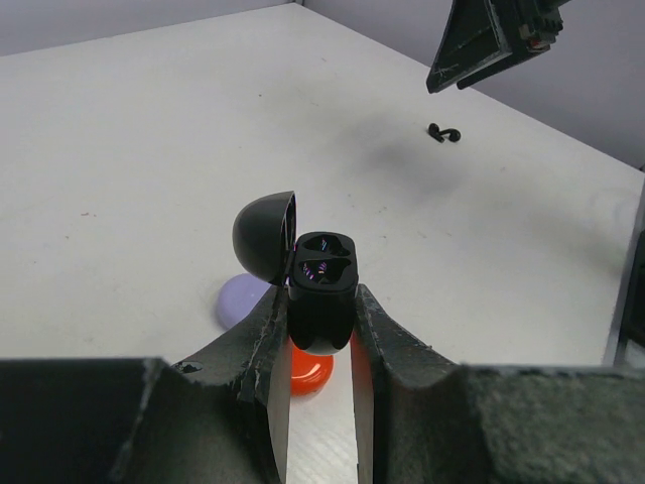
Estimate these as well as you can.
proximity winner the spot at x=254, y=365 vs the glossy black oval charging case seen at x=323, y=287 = the spot at x=254, y=365
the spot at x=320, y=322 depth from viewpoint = 4.5 inches
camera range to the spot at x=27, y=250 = 11.6 inches
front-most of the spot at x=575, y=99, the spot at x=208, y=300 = the spot at x=208, y=300
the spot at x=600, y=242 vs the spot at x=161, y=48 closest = the spot at x=600, y=242
